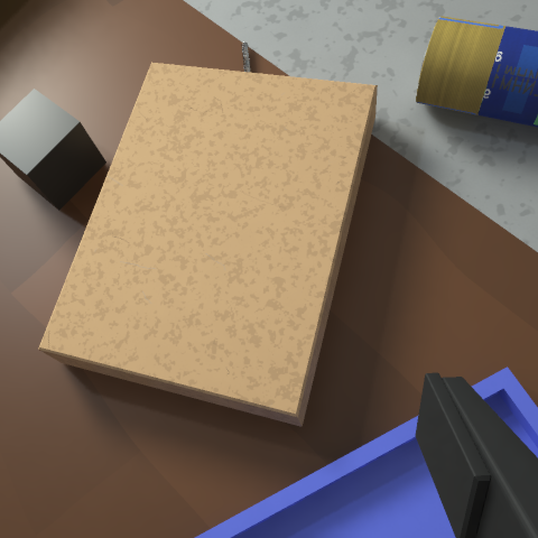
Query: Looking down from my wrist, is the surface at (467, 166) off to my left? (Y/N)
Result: N
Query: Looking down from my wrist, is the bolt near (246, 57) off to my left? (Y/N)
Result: N
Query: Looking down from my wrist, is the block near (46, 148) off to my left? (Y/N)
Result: Y
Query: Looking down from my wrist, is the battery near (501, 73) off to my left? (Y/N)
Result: N
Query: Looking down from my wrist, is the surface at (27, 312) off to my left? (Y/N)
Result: Y
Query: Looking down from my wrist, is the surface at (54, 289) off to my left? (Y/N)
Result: Y
